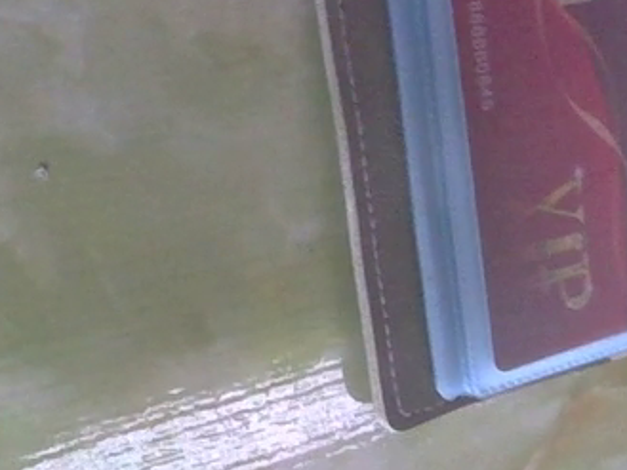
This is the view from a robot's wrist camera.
Does the spot at 231,313 lie beyond 70 millimeters of the camera?
a: Yes
b: No
a: Yes
Say whether the red vip card at 574,143 is located less than 300 millimeters from the camera that shot this.
a: No
b: Yes
b: Yes
Let me know the depth of the spot at 603,309.
a: 78 millimeters
b: 159 millimeters
b: 159 millimeters
Determine whether the spot at 296,450 or the spot at 103,82 is closer to the camera.
a: the spot at 296,450
b: the spot at 103,82
b: the spot at 103,82
What is the depth value of the spot at 595,430?
a: 58 millimeters
b: 33 millimeters
c: 175 millimeters
d: 100 millimeters
c: 175 millimeters
